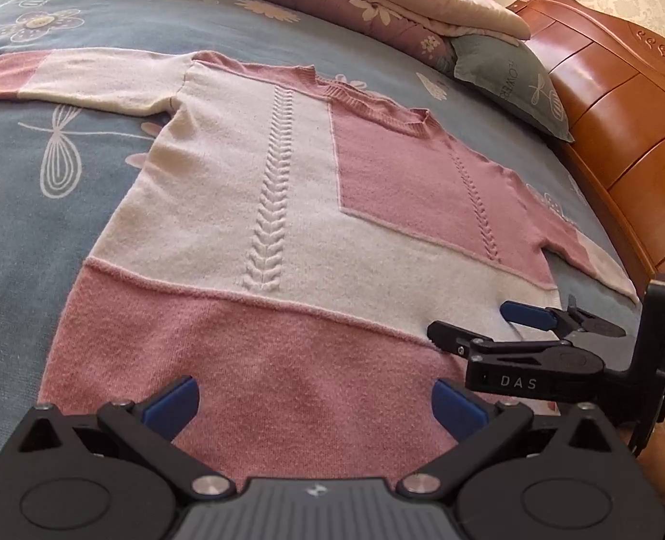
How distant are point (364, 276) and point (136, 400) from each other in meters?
0.163

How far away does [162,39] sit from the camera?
36.5 centimetres

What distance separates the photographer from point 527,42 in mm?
1087

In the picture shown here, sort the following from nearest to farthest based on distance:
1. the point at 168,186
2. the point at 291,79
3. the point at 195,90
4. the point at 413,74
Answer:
the point at 168,186 → the point at 195,90 → the point at 291,79 → the point at 413,74

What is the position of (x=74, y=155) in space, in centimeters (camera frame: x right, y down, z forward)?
(-18.9, -8.9, 20.5)

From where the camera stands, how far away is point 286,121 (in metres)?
0.333

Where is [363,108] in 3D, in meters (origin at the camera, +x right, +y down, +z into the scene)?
(0.040, -0.202, 0.414)

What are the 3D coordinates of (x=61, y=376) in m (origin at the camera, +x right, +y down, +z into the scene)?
(-0.125, 0.047, 0.125)

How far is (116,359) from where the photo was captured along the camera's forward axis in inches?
5.76

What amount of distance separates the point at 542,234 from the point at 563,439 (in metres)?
0.422

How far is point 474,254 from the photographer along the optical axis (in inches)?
12.80

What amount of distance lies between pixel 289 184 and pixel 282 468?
202 millimetres

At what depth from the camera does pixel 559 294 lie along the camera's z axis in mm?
378

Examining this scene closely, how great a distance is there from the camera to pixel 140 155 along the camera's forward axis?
0.232 meters

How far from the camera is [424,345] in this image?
0.231m

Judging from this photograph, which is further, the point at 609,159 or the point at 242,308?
the point at 609,159

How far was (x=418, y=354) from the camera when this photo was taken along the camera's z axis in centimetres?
22.5

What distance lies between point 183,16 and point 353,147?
1.345 ft

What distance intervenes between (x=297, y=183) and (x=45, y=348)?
21.5 cm

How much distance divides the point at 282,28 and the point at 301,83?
0.925 ft

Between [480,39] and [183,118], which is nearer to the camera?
[183,118]

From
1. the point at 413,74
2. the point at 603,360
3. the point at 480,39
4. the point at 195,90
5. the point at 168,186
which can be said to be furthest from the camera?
the point at 480,39

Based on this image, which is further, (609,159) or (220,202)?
(609,159)
